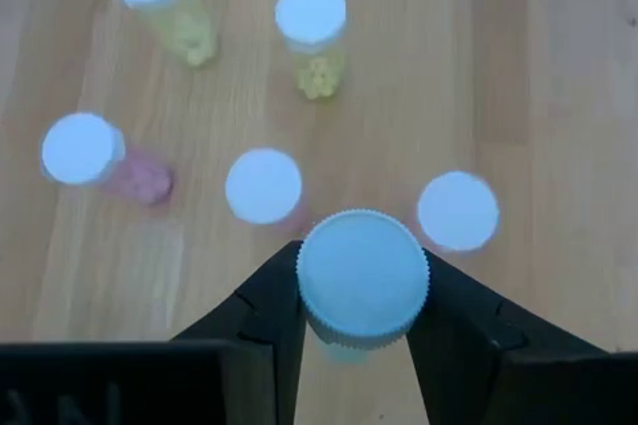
Input: How wide do my fingers need to spread to hold the pale bluish-green bottle at (362, 277)?
Output: about 0.025 m
Input: Estimate how far from the lens the pale bluish-green bottle at (362, 277) is.
Output: about 0.086 m
